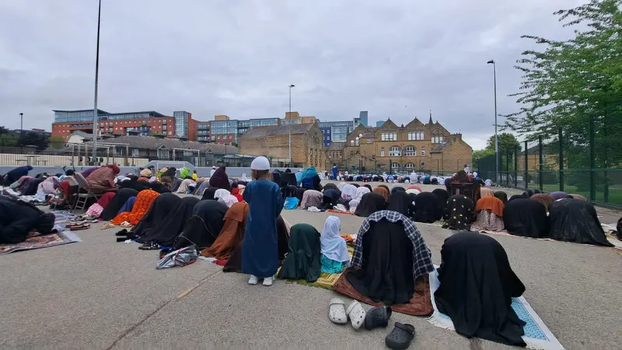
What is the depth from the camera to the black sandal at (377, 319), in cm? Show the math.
Edge pixels: (365, 315), (391, 315)
Actual size across the line of sight ~ 26.7 cm
Size in pixels = 391 - 365 = 26 px
Focal length ~ 320 px
Distance = focal length * actual size / size in pixels = 320 * 26.7 / 26 = 328.6 cm
